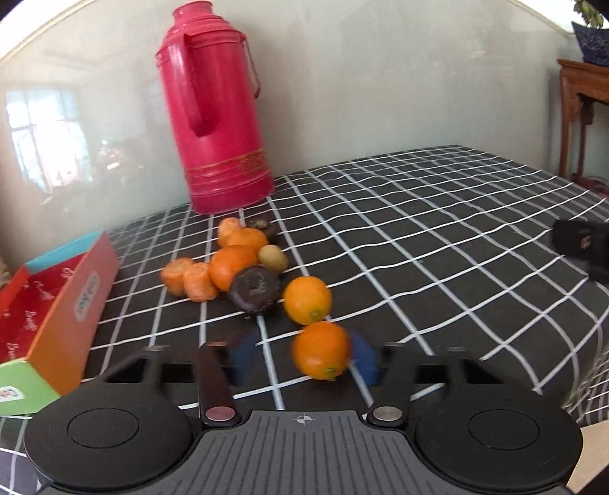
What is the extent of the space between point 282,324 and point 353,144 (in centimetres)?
48.6

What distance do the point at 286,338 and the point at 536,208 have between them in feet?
1.136

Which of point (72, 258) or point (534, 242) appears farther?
point (72, 258)

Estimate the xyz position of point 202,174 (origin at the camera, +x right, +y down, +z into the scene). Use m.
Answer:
(-0.150, -0.130, 0.393)

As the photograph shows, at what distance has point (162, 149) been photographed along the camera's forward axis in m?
0.472

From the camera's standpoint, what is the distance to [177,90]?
314 millimetres

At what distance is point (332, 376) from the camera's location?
0.462 feet

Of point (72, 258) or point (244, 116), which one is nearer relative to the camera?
point (72, 258)

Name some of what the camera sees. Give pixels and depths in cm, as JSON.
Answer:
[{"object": "larger orange fruit", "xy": [232, 265], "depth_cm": 21.7}, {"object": "dark round fruit", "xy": [254, 290], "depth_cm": 19.9}, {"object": "small greenish fruit", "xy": [273, 259], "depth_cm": 23.7}]

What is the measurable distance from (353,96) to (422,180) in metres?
0.260

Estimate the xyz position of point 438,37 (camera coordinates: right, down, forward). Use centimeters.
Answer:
(33.1, -55.2, 47.3)

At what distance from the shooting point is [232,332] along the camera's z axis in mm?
196

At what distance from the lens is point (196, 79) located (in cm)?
30.4

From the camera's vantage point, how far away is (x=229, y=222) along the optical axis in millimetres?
310

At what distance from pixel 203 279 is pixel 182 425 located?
183 mm

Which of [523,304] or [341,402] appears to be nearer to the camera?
[341,402]

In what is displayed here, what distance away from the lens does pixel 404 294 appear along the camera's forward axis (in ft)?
0.652

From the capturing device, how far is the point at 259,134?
41.8 centimetres
